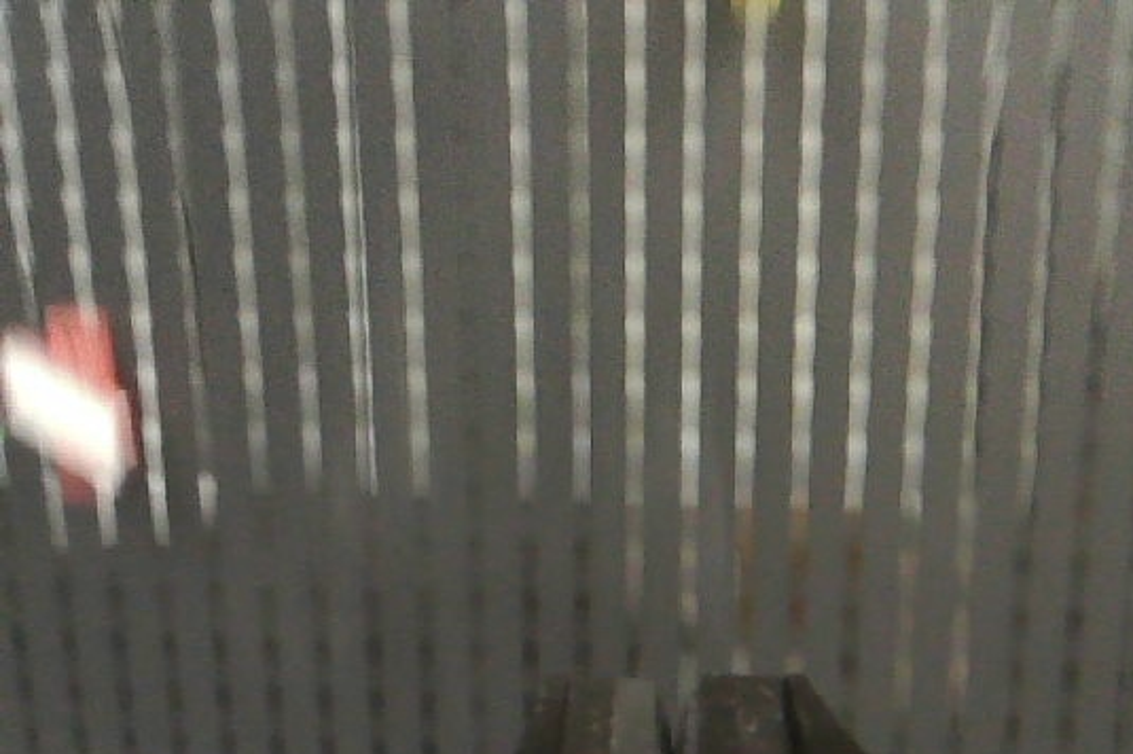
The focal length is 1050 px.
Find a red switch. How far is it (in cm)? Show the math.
Position in the image: (66, 403)
Endpoints: (43, 324), (95, 505)
Apparent size = √((95 - 43)² + (505 - 324)²) = 188 px
Actual size ≈ 5.6 cm
Depth = focal length · actual size / apparent size = 1050 · 5.6 / 188 = 31.3 cm
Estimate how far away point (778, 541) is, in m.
0.313
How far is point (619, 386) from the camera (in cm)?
30.7
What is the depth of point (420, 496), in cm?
31.7
